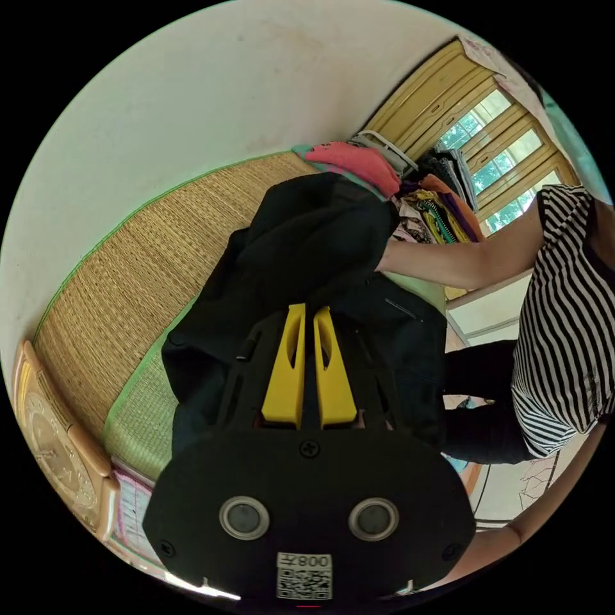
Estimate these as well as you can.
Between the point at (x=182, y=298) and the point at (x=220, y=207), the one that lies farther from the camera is the point at (x=220, y=207).
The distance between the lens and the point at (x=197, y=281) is 260 mm.
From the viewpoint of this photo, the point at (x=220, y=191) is 330 mm away.
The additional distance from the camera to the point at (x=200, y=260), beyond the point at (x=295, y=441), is 223 mm.
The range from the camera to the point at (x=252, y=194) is 371 mm.
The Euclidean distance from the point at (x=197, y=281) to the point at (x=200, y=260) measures 42 mm.
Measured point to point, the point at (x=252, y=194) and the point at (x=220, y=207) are 96 mm apart.
